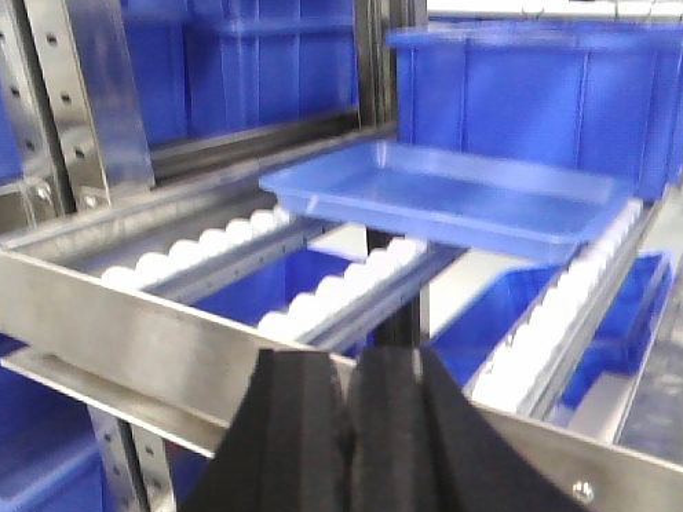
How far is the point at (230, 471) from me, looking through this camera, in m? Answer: 0.083 meters.
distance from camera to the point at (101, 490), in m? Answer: 0.875 meters.
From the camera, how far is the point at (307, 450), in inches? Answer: 3.4 inches.
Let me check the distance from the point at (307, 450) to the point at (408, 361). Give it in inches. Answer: 1.1 inches.
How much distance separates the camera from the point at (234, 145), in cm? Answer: 86.7 centimeters.
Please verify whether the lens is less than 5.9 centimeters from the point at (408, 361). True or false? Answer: False.
